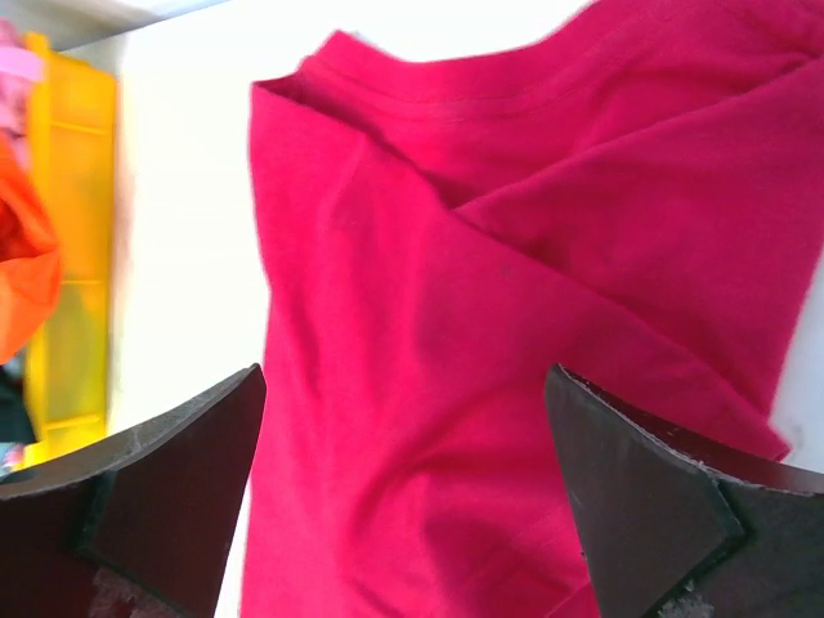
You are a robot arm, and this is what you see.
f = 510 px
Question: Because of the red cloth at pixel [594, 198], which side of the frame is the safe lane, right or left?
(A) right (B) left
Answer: B

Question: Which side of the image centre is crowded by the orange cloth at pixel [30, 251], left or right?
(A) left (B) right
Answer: A

